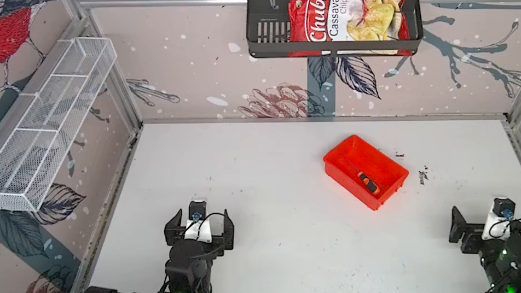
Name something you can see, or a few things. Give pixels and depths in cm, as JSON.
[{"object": "red cassava chips bag", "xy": [324, 7], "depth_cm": 89.0}, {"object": "white wire mesh shelf", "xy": [19, 179], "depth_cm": 70.7}]
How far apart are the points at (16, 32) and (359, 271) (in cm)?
87.5
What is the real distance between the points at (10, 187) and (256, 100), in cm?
68.5
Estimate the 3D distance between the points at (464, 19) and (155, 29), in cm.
80.1
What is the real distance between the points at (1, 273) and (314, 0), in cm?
82.3
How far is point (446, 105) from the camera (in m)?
1.258
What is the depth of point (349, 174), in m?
1.034
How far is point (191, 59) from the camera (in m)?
1.124
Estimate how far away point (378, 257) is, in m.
0.945
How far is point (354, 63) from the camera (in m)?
1.143
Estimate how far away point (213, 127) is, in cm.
122.0
